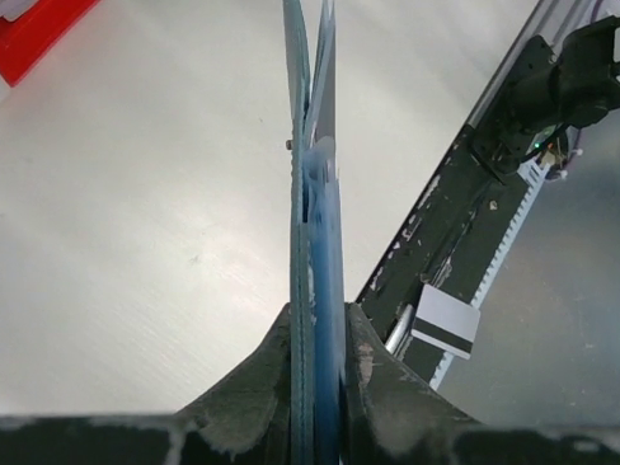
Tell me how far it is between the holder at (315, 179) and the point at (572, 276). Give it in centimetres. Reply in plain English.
64.4 cm or so.
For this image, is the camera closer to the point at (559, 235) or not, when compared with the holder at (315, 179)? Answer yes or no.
No
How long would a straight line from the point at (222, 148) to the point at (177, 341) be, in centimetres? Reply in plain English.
About 16.1 cm, straight-line.
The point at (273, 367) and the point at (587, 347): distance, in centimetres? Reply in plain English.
roughly 68.4 cm
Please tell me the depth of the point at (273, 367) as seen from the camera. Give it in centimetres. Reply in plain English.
9.7 cm, roughly.
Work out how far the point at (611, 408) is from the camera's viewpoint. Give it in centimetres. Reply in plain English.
I'd say 68.1 cm.
